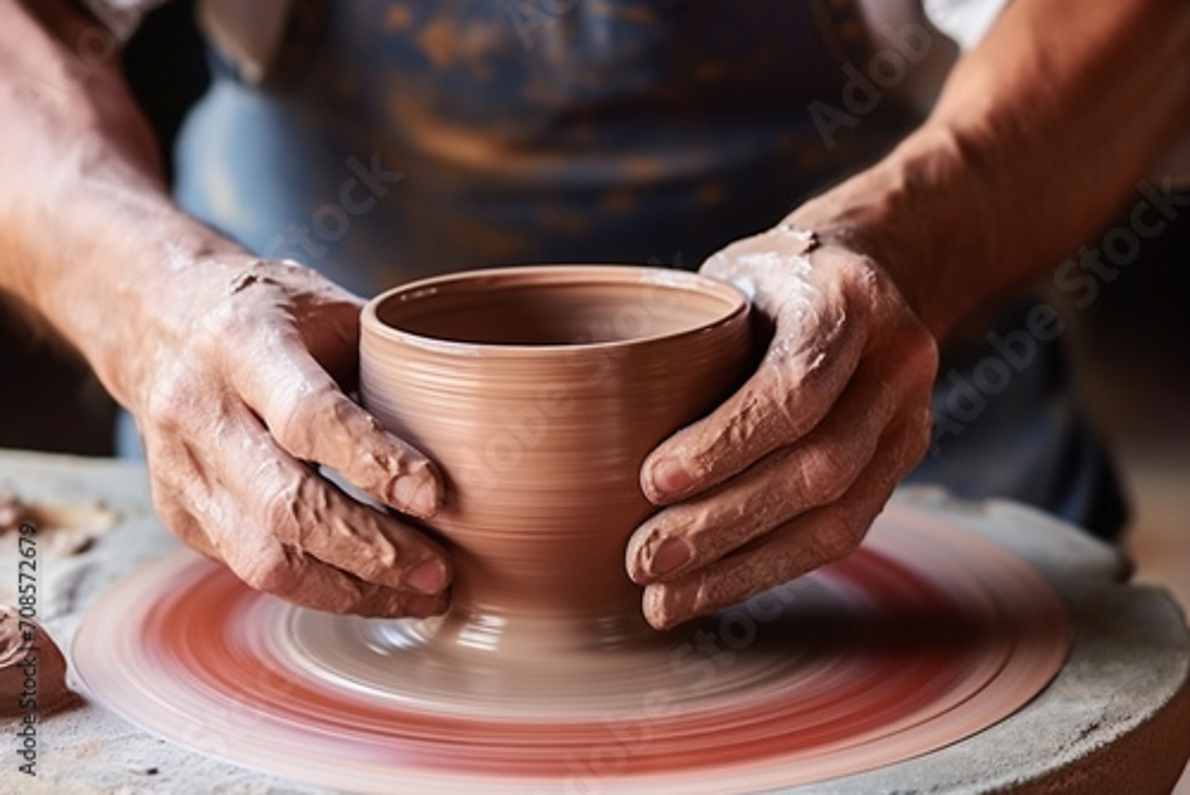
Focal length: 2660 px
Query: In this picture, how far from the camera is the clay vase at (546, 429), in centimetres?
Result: About 84.4 centimeters
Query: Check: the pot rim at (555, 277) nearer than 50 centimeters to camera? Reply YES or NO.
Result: NO
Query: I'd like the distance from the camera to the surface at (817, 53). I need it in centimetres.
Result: About 121.6 centimeters
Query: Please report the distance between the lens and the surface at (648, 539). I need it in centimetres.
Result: About 85.0 centimeters
